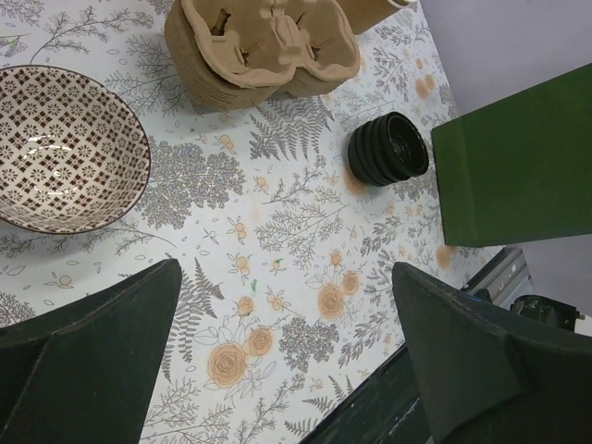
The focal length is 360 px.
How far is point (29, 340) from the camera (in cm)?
6.8
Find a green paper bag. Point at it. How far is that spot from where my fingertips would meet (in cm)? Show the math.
Where the fingertips would meet: pixel (285, 269), depth: about 14.9 cm
Green paper bag: pixel (514, 157), depth: about 52.4 cm
Ahead = object depth - fingertip depth = 52.4 - 14.9 = 37.5 cm
Right of the fingertips: about 33.1 cm
Down from the fingertips: about -11.7 cm
Total distance = sqrt(ahead^2 + right^2 + down^2) = sqrt(37.5^2 + 33.1^2 + (-11.7)^2) = 51.4 cm
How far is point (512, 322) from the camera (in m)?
0.084
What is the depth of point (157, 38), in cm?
36.3
